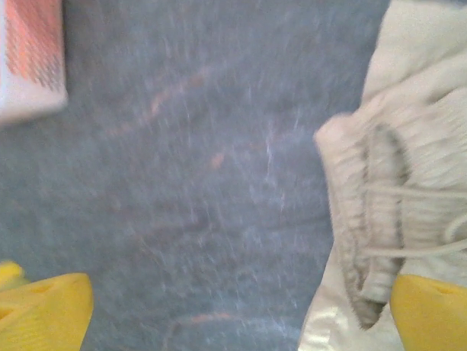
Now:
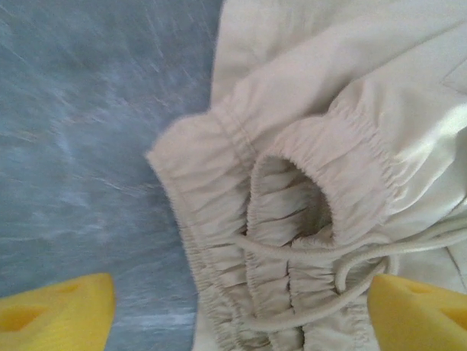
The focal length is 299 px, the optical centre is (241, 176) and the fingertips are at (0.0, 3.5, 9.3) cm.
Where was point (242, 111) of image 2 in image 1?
[372, 112]
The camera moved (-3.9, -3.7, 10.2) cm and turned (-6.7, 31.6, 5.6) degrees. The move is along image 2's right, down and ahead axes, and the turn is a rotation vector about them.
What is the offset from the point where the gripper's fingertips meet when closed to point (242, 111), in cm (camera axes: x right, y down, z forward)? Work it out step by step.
In image 1: (372, 112)
Lens distortion: small
Corrected for the turn = (372, 112) rotated by (6.7, -31.6, -5.6) degrees = (192, 76)
Parallax in x = 192 − 242 = -50 px
Pixels from centre = 192 − 241 = -49 px
Depth = (focal length × move right − pixels from centre × move ahead) ÷ parallax = (299 × (-3.9) − (-49) × 10.2) ÷ (-50) = (-1166.1 − (-499.8)) ÷ (-50) = -666.3 ÷ (-50) = 13.3 cm
Right of the camera = (x − centre x) × depth ÷ focal length = (242 − 241) × 13.3 ÷ 299 = 0.0 cm
Down from the camera = (y − centre y) × depth ÷ focal length = (111 − 176) × 13.3 ÷ 299 = -2.9 cm
From the fingertips = (right, down, depth) − fingertips = (0.0, -2.9, 13.3) − (0.0, 3.5, 9.3) = (0.0, -6.4, 4.0) cm
Would the fingertips close on that exact spot? no
